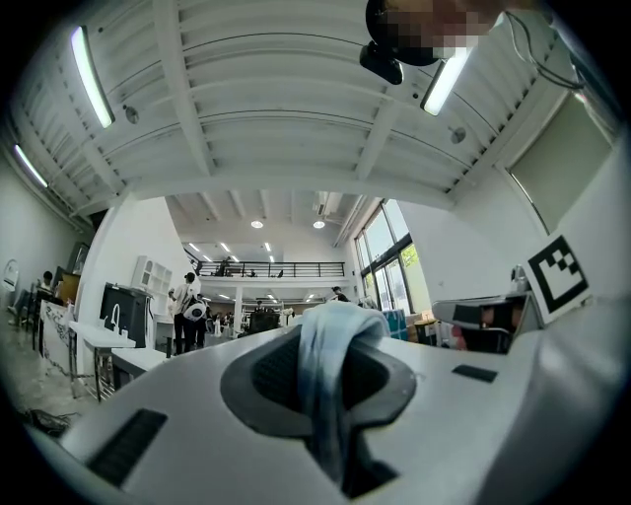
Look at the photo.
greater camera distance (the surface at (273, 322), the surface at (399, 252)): surface at (399, 252)
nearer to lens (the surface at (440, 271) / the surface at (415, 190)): surface at (415, 190)
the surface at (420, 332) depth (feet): 8.3
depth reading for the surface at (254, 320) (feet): 7.0
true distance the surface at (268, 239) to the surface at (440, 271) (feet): 23.7
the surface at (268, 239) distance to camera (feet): 25.0
